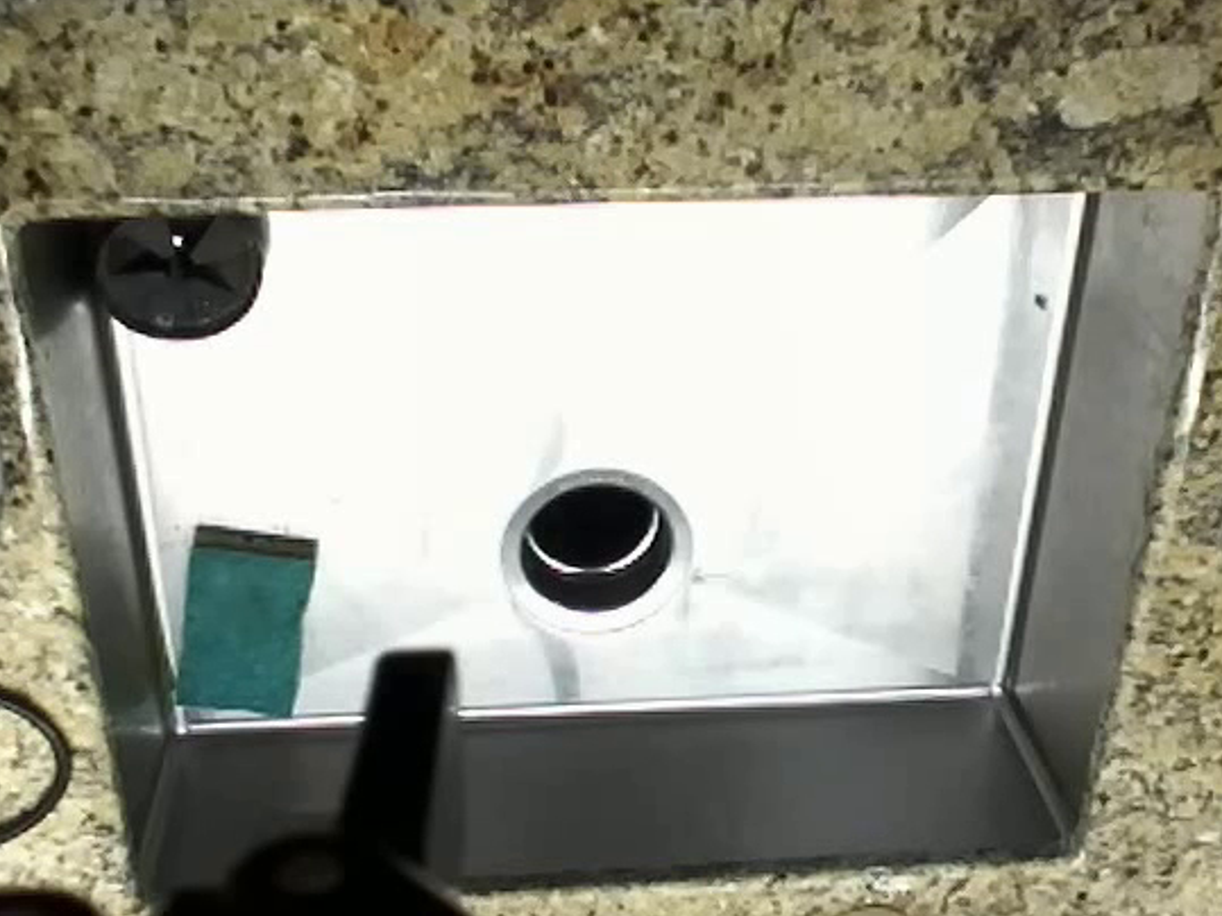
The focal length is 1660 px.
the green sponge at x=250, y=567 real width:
6.4 centimetres.
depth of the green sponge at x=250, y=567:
90.5 centimetres.
